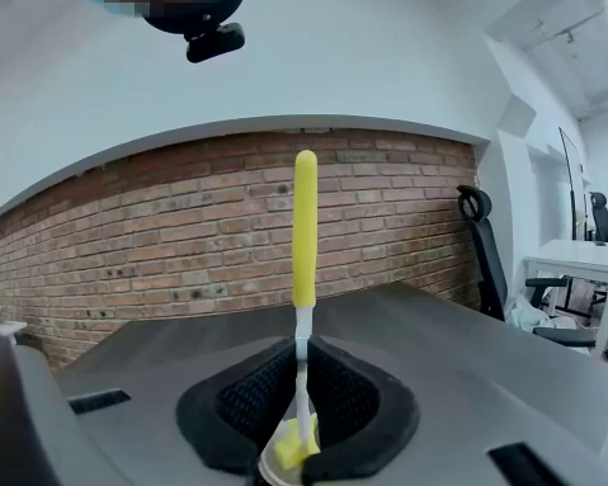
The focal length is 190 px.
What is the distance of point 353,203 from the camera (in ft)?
2.44

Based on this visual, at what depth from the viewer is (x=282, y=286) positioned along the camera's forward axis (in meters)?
0.71

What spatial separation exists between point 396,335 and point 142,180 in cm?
100.6

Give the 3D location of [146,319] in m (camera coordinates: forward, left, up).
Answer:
(0.635, 0.653, -0.317)

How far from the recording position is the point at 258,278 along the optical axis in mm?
700

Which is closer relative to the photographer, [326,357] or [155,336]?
[326,357]

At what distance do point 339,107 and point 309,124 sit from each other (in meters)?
0.13

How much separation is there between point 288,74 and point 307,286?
2.479ft

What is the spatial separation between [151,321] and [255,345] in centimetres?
51.2

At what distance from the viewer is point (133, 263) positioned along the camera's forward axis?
2.030 ft

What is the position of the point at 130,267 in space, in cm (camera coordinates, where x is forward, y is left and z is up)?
(61.6, 70.2, -9.8)

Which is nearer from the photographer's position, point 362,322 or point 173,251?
point 362,322

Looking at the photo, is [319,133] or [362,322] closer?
[362,322]

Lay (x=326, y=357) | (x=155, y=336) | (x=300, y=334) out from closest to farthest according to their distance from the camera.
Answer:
1. (x=326, y=357)
2. (x=300, y=334)
3. (x=155, y=336)

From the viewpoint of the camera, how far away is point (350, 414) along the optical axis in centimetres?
6.5

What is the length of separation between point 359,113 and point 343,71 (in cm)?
19.3

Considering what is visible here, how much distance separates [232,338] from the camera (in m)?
0.50

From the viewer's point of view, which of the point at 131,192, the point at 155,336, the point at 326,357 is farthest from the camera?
the point at 131,192

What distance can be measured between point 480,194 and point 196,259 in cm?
112.3

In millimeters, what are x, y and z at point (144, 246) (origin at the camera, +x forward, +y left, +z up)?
(624, 625, -16)

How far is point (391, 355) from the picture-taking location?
35.0cm

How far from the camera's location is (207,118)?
0.51m

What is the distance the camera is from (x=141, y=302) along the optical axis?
629mm
